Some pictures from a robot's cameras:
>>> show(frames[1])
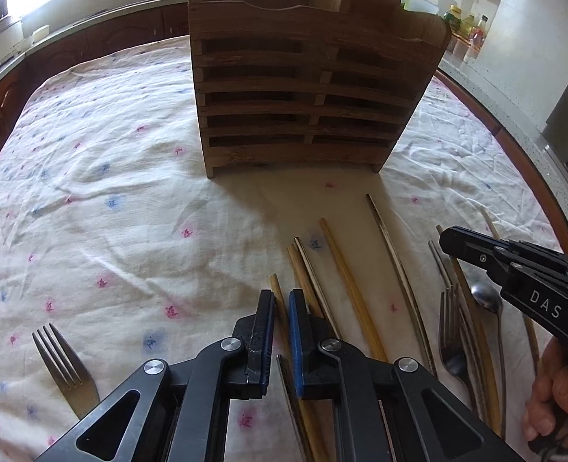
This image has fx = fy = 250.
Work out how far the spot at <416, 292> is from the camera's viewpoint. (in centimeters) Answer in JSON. {"value_cm": 14.2}
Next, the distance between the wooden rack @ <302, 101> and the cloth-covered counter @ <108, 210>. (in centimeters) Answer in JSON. {"value_cm": 14.2}
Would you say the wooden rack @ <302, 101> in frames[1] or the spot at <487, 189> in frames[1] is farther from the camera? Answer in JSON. {"value": "spot at <487, 189> in frames[1]"}
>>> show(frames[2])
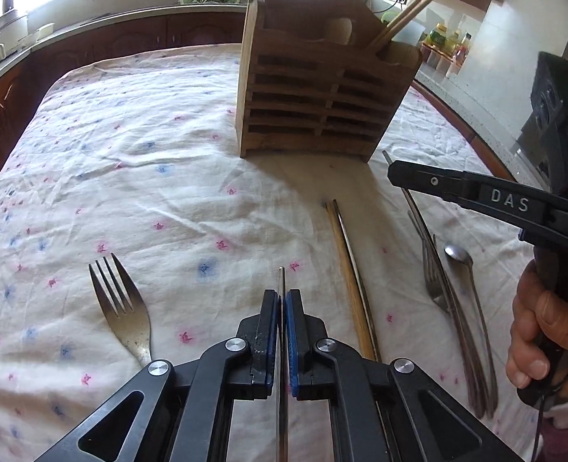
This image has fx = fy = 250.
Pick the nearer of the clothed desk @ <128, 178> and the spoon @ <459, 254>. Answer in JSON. {"value": "clothed desk"}
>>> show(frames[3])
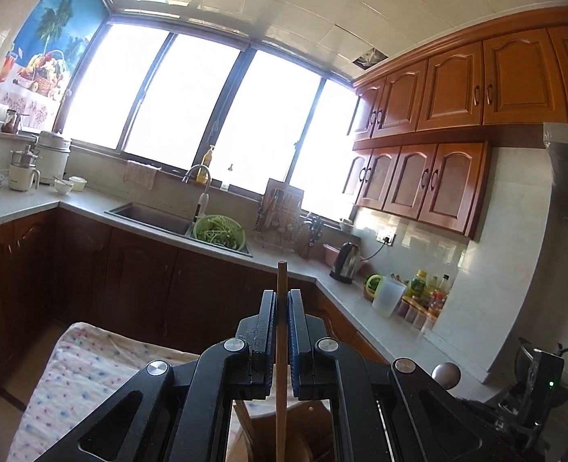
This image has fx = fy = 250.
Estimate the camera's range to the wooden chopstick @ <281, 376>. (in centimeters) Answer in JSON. {"value_cm": 10.5}
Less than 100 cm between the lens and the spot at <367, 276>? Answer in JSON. {"value": false}
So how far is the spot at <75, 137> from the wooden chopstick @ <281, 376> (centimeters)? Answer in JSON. {"value_cm": 223.3}
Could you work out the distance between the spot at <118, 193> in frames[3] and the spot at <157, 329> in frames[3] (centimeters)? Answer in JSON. {"value_cm": 93.9}
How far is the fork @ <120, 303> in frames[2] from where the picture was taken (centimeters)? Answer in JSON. {"value_cm": 12.0}
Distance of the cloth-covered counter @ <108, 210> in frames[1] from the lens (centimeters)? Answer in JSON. {"value_cm": 13.8}
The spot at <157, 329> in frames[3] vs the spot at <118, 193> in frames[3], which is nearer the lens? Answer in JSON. {"value": "spot at <157, 329> in frames[3]"}
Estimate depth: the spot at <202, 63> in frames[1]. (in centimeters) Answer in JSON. {"value_cm": 9.8}
